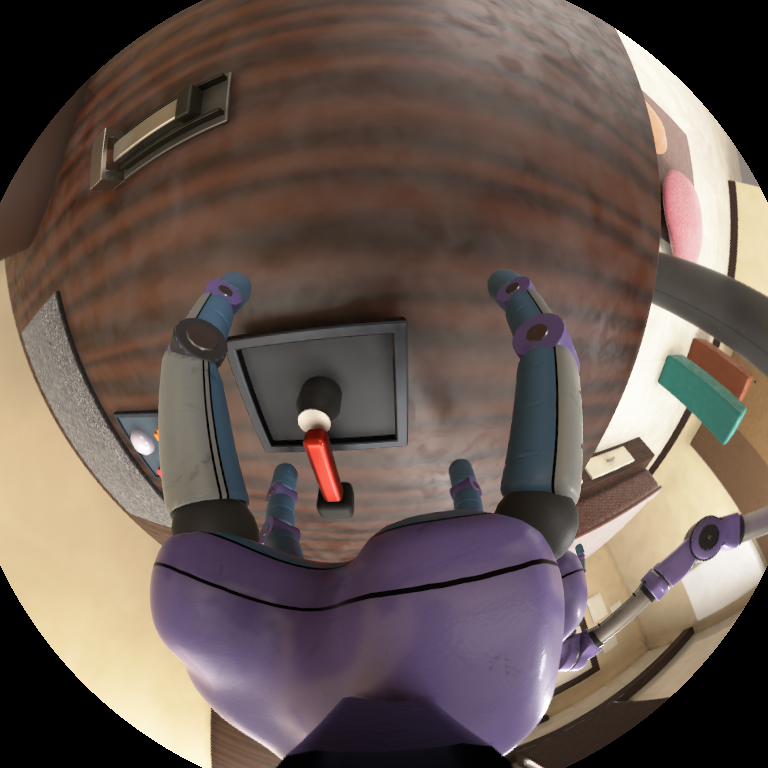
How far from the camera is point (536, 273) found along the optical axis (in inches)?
6.50

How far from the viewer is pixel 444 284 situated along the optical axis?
0.170 m

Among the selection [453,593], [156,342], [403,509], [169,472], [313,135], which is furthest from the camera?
[403,509]

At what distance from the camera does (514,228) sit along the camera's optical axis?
14.7 cm

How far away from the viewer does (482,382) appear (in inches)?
8.47

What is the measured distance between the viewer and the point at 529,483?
0.164 feet

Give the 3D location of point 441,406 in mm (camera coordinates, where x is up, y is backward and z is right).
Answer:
(-20, -226, 52)

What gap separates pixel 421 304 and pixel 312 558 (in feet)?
1.620

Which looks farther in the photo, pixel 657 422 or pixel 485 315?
pixel 657 422

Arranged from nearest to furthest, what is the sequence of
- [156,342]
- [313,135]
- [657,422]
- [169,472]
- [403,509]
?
[169,472]
[313,135]
[156,342]
[403,509]
[657,422]

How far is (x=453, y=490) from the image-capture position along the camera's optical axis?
0.616ft

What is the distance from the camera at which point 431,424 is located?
23.6 centimetres

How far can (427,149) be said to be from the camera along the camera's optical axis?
0.117m

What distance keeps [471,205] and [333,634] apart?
208mm

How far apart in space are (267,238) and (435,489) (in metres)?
0.310

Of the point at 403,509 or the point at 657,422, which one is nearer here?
the point at 403,509

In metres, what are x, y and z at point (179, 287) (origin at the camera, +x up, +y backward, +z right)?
(0.079, -0.151, -0.166)

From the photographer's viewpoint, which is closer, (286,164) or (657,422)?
(286,164)

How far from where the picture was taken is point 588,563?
2673mm

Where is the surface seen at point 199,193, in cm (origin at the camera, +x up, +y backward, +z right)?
(14.0, -11.6, -13.6)

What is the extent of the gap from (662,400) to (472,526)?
3132mm

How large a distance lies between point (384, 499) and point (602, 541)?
315.3cm

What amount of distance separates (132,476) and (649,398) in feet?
10.012
